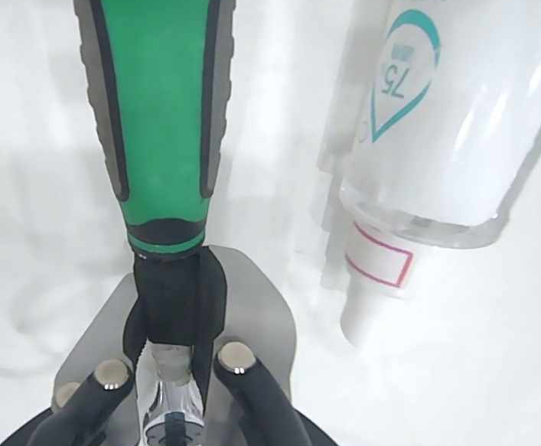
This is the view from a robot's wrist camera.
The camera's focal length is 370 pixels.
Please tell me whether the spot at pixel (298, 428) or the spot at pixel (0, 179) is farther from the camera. Probably the spot at pixel (0, 179).
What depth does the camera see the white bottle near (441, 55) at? Maybe 7.8 cm.
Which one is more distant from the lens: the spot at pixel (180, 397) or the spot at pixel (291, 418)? I think the spot at pixel (180, 397).
